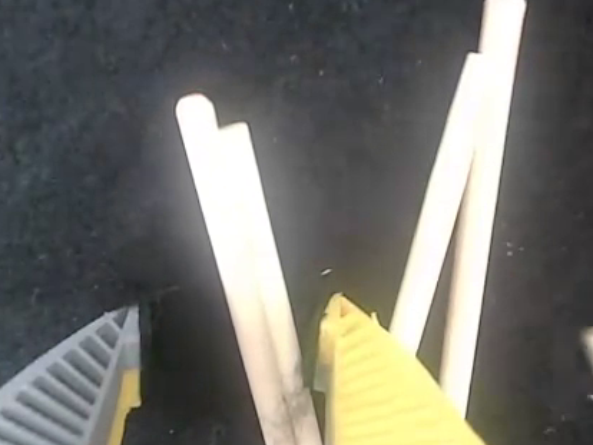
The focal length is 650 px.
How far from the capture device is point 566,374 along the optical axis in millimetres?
140

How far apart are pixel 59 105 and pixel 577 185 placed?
92mm

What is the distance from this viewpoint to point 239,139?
10.7cm

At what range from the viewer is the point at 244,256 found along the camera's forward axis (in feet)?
0.361

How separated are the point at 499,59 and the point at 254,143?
0.043 meters

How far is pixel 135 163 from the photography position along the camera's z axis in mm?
107

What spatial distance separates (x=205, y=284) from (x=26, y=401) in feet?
0.120

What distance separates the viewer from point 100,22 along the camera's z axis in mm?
99

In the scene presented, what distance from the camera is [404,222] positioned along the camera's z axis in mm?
121

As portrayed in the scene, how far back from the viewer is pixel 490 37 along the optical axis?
112 millimetres

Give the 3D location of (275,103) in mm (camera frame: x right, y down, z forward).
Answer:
(-3, -20, 108)

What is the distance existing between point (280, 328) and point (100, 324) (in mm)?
31

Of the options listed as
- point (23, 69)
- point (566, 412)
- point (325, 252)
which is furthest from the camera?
point (566, 412)

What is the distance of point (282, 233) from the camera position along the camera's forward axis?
0.116m

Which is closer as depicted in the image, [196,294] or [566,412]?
[196,294]

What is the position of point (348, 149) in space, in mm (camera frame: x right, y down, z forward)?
(9, -13, 114)

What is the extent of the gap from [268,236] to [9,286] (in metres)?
0.046

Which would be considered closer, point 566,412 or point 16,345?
point 16,345

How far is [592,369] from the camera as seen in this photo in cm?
14.0

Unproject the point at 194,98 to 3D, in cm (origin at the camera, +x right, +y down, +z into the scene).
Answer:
(-1.7, -2.0, 10.4)

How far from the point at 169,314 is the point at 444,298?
52 mm

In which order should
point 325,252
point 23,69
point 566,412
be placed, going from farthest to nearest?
point 566,412, point 325,252, point 23,69
